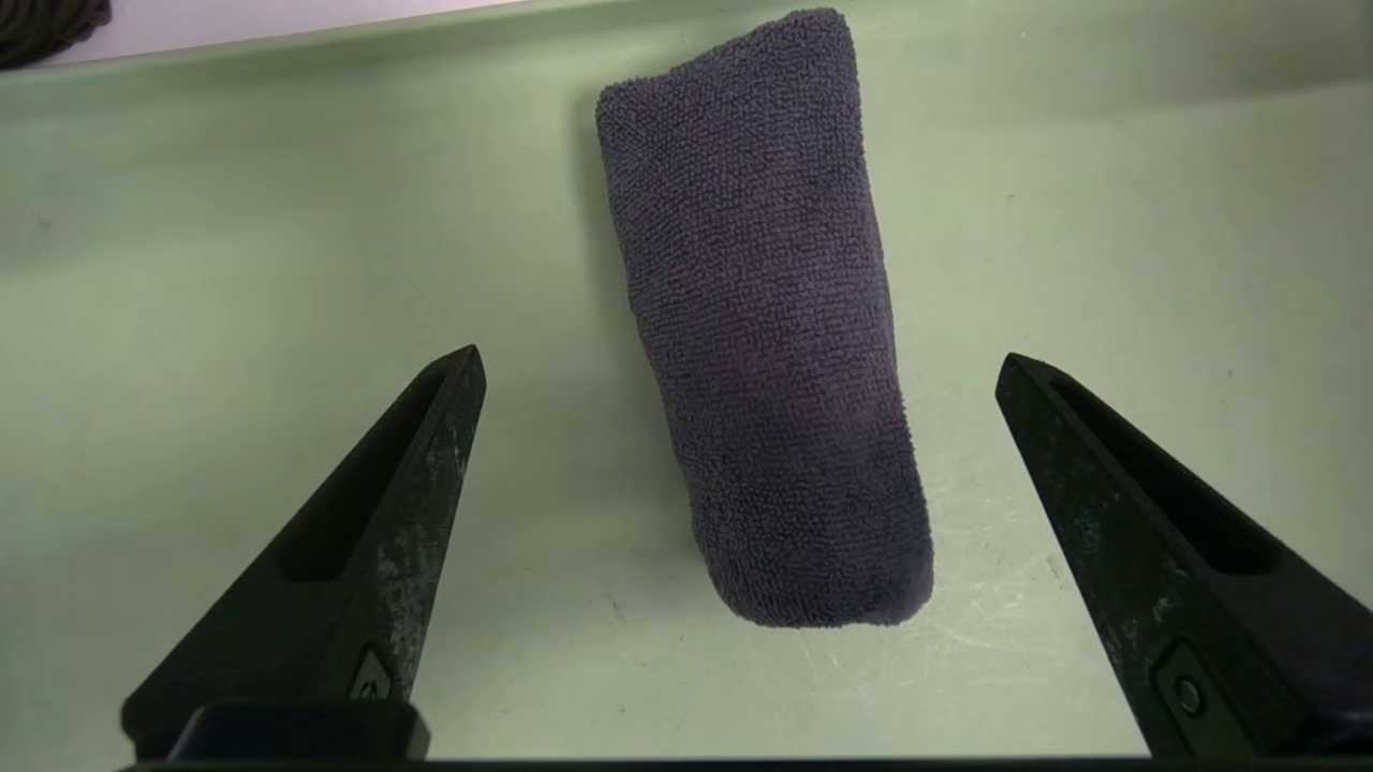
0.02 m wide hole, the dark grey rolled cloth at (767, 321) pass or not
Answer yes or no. no
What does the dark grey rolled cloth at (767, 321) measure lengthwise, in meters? 0.115 m
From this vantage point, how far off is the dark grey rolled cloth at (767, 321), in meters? 0.127 m
